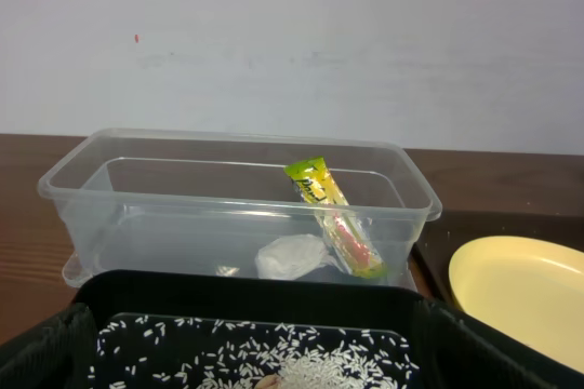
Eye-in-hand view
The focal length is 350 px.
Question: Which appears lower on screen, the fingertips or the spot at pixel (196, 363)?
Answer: the spot at pixel (196, 363)

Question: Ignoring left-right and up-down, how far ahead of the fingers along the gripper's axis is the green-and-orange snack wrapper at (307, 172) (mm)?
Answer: 246mm

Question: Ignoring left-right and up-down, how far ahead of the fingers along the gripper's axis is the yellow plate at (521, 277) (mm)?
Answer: 196mm

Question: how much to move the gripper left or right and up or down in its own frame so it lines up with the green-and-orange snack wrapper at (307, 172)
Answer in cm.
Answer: 5.5cm right, then 5.8cm down

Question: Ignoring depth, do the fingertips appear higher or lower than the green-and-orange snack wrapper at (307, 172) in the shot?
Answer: lower

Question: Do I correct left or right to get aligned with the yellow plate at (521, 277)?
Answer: right

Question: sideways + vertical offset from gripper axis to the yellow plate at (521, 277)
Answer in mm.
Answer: 261mm right, then 146mm down

